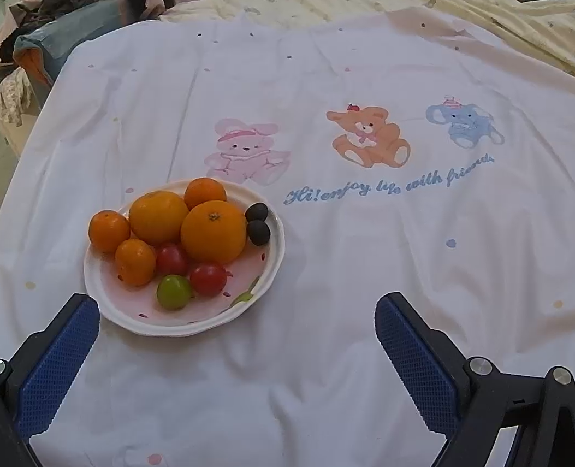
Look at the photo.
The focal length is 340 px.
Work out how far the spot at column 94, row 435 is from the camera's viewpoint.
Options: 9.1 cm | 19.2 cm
19.2 cm
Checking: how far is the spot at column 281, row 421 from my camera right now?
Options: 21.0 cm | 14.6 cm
21.0 cm
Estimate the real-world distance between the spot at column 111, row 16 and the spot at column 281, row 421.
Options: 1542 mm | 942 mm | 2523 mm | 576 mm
942 mm
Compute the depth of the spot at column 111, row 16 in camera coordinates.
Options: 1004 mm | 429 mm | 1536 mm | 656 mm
656 mm
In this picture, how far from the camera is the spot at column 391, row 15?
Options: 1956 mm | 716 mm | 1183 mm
716 mm
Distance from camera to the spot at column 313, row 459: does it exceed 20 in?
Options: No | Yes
No
